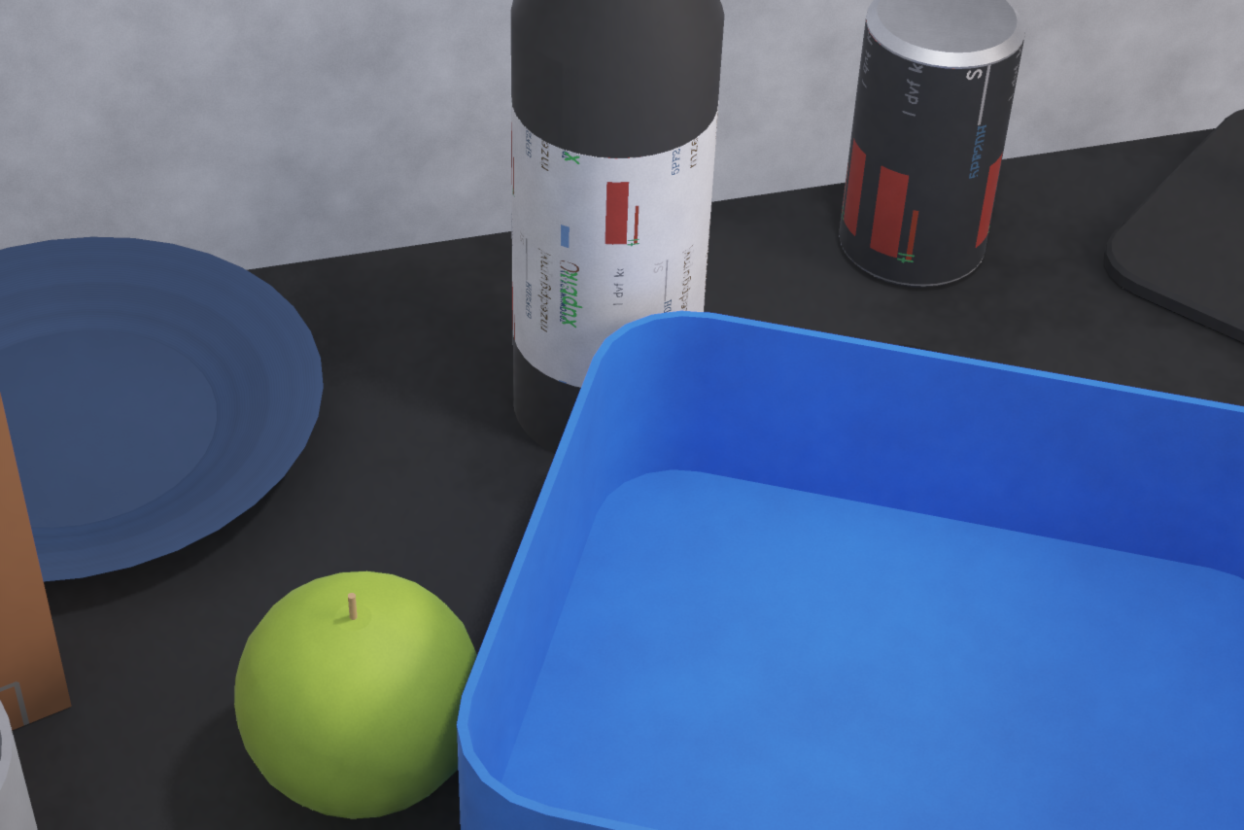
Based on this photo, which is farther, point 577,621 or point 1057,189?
point 1057,189

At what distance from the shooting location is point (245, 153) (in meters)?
1.157

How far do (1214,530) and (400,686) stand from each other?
32.3 cm

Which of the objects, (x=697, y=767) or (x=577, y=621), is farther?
(x=577, y=621)

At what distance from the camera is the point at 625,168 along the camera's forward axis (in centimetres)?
75.0

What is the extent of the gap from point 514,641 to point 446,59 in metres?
0.527

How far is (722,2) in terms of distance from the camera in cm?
117.7

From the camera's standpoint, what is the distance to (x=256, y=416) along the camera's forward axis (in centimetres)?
84.7

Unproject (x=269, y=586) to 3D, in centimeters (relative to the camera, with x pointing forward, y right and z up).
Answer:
(79.4, -13.2, -6.4)

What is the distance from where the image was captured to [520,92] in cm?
75.3

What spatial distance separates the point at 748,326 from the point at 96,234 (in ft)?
1.680

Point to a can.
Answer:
(928, 136)

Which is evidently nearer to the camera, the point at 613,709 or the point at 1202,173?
the point at 613,709

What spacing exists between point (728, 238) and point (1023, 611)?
24.9 centimetres

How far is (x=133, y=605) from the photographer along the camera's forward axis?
0.785 metres

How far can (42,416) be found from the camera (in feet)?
2.799

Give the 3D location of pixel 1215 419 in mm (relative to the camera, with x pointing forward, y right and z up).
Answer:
(764, 214, -2)

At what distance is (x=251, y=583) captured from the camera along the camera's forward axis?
79.5cm
